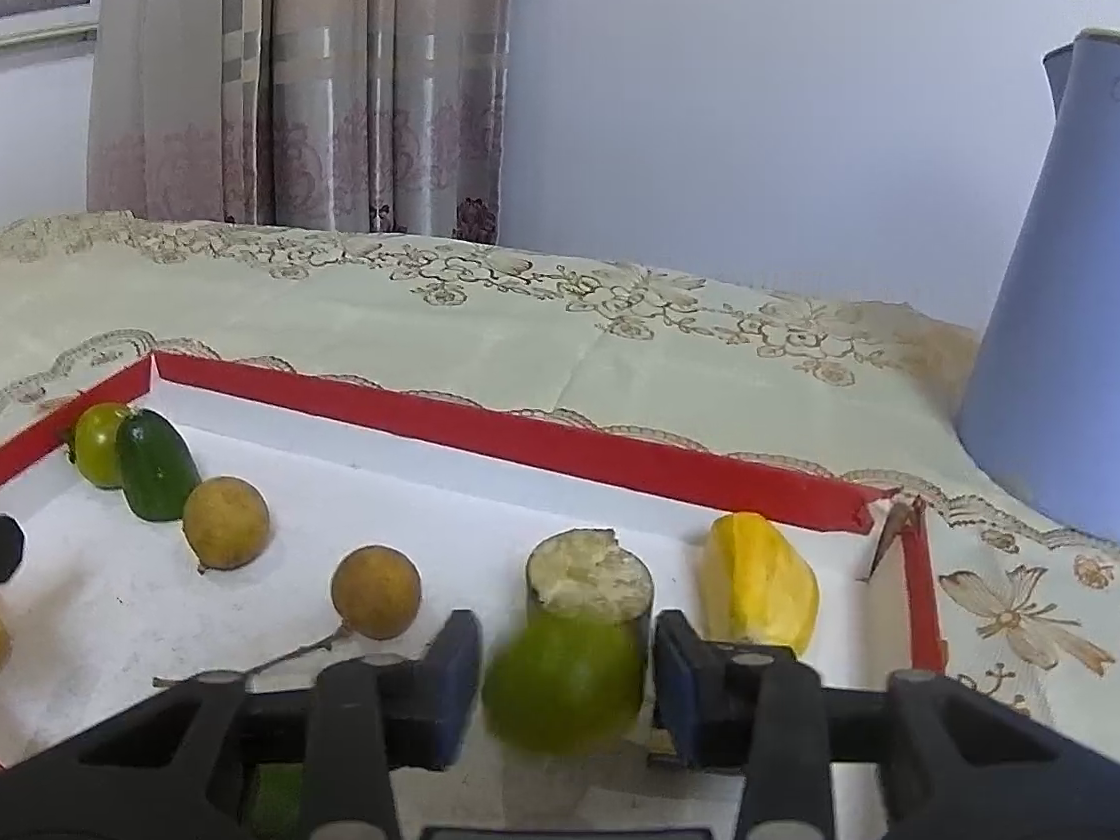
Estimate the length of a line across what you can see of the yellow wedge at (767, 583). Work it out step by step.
Real span ~ 3.9 cm
Endpoints: (697, 569), (819, 594)
Span in the image = sqrt((819 - 697)**2 + (594 - 569)**2) = 125 px
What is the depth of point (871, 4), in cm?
85.4
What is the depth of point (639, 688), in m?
0.134
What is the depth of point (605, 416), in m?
0.347
